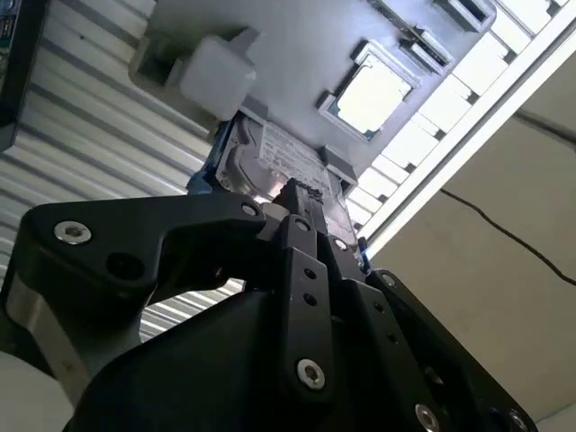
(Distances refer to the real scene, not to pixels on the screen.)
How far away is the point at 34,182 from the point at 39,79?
102mm

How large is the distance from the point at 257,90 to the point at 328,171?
0.09 m

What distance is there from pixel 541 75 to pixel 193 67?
29.3cm

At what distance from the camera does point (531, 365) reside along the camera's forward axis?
72.79 inches

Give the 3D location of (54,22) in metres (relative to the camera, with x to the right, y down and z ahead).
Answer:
(-0.179, -0.148, 0.272)

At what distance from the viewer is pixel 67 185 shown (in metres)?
0.34

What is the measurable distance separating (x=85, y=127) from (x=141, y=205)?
277mm

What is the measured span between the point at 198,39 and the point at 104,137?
0.12m

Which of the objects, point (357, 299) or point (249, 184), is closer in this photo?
point (357, 299)

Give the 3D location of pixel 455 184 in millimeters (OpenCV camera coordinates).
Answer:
(597, -104, 1253)

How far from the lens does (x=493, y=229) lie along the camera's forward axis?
1366 millimetres

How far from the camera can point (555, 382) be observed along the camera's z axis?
1.93m

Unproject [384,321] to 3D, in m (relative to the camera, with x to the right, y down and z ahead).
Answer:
(0.024, 0.027, 0.088)

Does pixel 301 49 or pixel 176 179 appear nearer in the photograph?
pixel 301 49

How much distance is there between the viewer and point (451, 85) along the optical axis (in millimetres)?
298

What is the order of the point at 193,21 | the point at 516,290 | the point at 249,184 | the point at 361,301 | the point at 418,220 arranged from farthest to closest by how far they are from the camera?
the point at 516,290
the point at 418,220
the point at 193,21
the point at 249,184
the point at 361,301

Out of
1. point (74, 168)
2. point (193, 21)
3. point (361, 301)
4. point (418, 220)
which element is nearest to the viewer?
point (361, 301)

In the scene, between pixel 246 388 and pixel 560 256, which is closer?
pixel 246 388

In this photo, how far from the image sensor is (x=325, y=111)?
11.60 inches

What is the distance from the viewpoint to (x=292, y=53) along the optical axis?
278mm

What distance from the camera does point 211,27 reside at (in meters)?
0.27

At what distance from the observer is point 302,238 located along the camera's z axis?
113mm

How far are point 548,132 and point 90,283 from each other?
0.64 m
